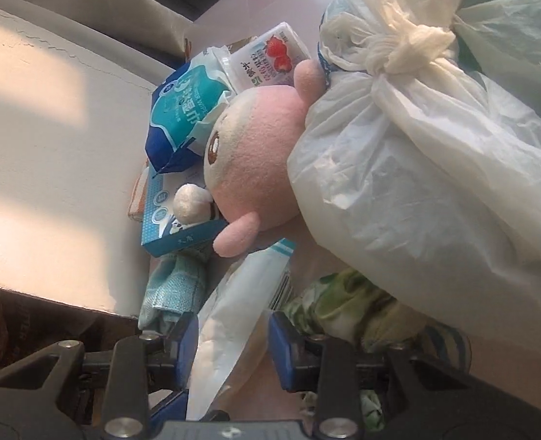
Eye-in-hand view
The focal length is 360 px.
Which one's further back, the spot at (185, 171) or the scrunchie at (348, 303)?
spot at (185, 171)

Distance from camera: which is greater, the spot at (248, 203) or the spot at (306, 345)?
spot at (248, 203)

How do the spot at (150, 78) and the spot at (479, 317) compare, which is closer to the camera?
spot at (479, 317)

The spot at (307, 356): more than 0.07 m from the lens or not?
yes

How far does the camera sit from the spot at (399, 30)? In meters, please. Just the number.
0.105

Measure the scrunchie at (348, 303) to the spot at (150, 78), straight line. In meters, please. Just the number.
0.391

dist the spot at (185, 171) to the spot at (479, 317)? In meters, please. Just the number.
0.243

